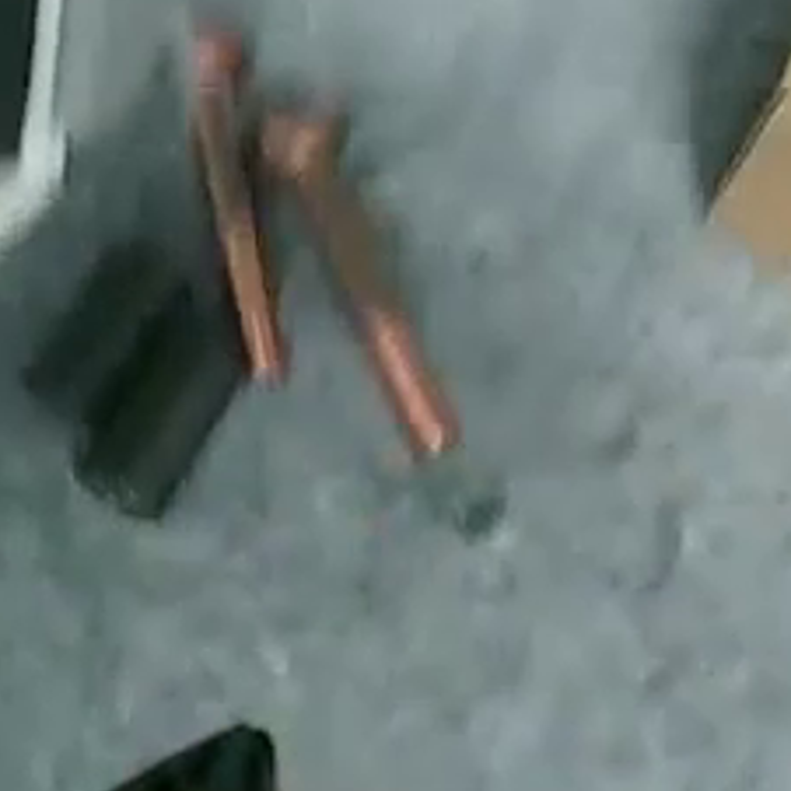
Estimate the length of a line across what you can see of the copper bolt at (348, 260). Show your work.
True size ≈ 7.3 cm
Edge pixels: (290, 113), (427, 458)
Size in pixels = sqrt((427 - 290)^2 + (458 - 113)^2) = 371 px
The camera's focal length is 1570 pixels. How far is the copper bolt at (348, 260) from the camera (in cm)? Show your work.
Distance from the camera = focal length * true size / size in pixels = 1570 * 7.3 / 371 = 30.9 cm
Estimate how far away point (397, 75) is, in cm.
32.6
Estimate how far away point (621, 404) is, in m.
0.308
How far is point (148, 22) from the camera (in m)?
0.325
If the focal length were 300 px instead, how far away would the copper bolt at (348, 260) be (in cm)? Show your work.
Distance from the camera = focal length * true size / size in pixels = 300 * 7.3 / 371 = 5.9 cm
